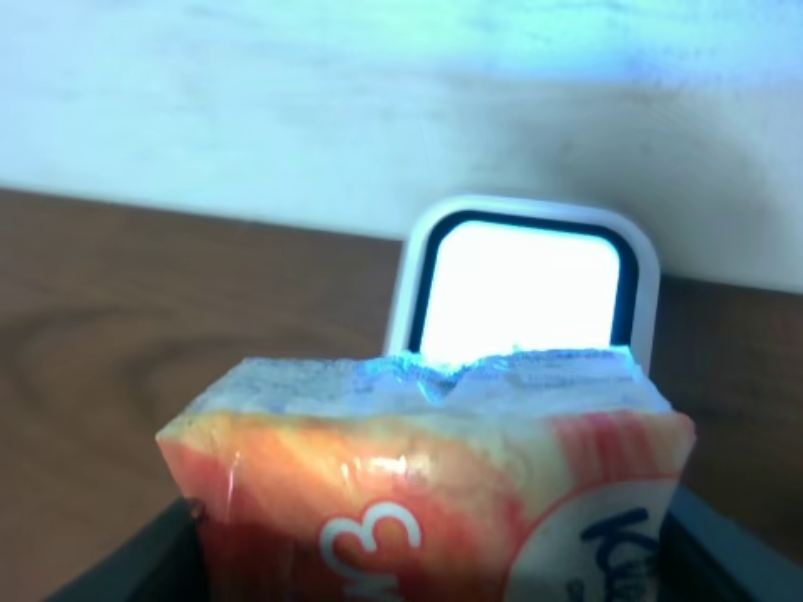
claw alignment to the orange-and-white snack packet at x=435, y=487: Right: 3mm, up: 25mm.
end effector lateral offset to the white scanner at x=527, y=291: Right: 38mm.
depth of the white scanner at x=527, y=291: 185mm.
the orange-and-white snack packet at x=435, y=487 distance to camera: 63mm.
